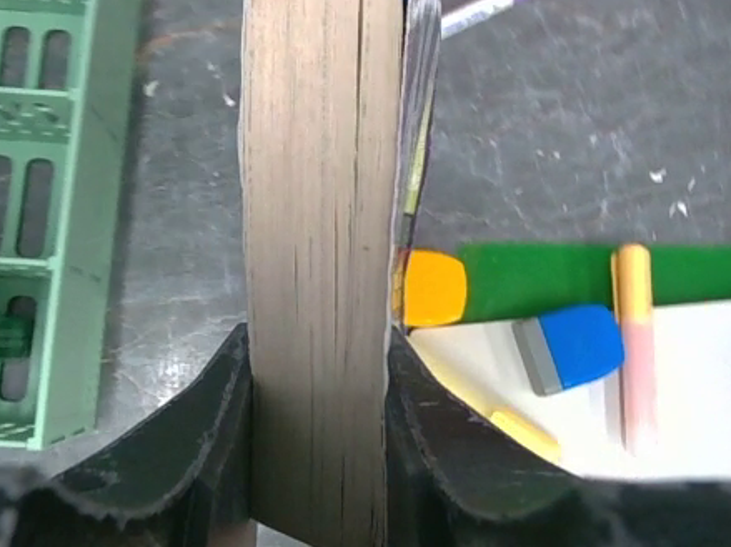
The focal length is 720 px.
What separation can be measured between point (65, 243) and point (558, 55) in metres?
0.316

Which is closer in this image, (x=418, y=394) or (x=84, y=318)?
(x=418, y=394)

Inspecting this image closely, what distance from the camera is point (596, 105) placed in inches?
17.88

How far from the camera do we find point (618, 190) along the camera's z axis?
0.449 metres

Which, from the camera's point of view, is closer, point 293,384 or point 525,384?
point 293,384

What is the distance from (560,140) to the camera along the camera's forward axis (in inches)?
17.66

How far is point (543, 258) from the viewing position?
17.17 inches

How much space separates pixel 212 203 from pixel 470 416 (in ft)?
1.125

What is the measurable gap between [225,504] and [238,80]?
378 mm

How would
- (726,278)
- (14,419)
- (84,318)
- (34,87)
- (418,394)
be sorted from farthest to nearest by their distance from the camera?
1. (726,278)
2. (34,87)
3. (14,419)
4. (84,318)
5. (418,394)

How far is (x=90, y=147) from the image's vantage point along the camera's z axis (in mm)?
346

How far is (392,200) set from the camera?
0.106 metres

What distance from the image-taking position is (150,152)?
41.6 cm

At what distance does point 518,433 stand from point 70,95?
0.949ft

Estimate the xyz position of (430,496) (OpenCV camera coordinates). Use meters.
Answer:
(0.006, 0.020, 0.067)

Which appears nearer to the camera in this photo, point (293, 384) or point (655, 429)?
point (293, 384)

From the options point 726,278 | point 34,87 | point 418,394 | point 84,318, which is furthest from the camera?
point 726,278

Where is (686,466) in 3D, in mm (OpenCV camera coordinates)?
(178, 107, 413)

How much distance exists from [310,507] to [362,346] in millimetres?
30

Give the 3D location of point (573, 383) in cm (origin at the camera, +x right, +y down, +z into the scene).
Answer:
(11.2, 6.0, 40.0)

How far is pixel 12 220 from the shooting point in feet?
1.304

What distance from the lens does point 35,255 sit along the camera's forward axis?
40.2cm

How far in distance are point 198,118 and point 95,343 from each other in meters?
0.143
